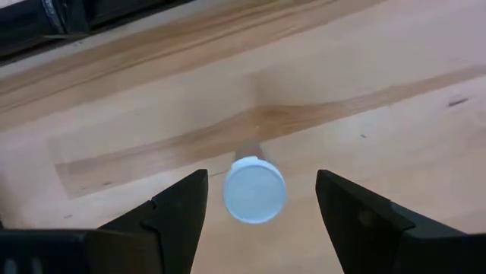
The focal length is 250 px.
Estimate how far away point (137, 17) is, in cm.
12.9
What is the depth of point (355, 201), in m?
0.077
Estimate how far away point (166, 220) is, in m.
0.063
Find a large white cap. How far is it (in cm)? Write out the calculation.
Pixel: (254, 191)
Opposite edges: (225, 181), (285, 201)
Apparent size = sqrt((285 - 225)^2 + (201 - 181)^2) = 63 px
Real size: about 2.5 cm
Distance = focal length * real size / apparent size = 250 * 2.5 / 63 = 9.9 cm
